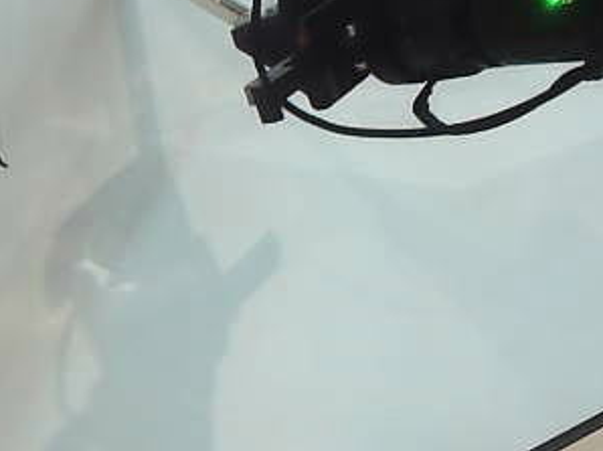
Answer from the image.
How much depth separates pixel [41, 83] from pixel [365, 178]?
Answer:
It's 150 mm deeper.
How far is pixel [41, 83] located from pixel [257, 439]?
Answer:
About 295 mm apart.
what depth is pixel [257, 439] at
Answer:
Maybe 657 mm.
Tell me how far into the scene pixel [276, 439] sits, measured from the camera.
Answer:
Depth: 666 mm.
